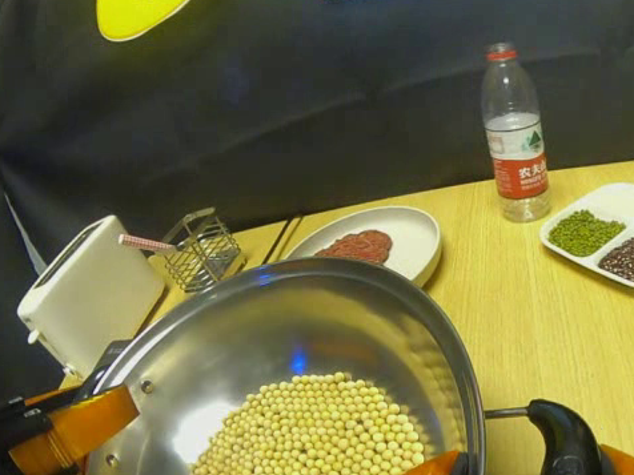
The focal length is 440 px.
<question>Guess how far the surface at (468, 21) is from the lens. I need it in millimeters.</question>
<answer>449 mm</answer>
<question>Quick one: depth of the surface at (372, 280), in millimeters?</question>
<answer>221 mm</answer>
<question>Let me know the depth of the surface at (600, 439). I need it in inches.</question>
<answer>7.7 in</answer>
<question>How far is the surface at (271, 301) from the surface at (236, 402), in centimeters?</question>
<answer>8.1 cm</answer>
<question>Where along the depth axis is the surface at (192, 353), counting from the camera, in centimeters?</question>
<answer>28.2 cm</answer>
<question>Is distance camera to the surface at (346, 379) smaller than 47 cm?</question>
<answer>yes</answer>
